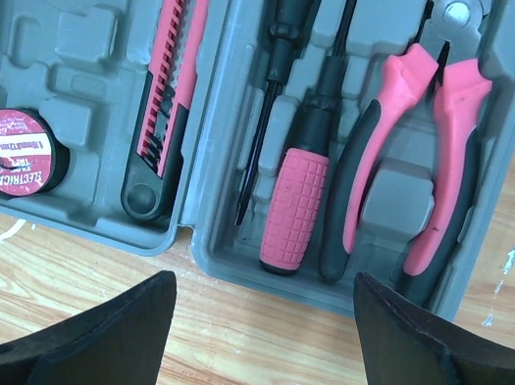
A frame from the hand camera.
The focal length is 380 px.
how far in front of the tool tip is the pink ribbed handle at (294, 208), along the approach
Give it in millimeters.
34

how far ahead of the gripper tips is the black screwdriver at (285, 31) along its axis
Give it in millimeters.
88

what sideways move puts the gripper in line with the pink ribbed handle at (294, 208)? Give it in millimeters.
13 to the right

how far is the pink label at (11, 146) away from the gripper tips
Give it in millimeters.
145

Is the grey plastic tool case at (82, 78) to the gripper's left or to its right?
left

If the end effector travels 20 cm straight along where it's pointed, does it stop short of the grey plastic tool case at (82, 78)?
no

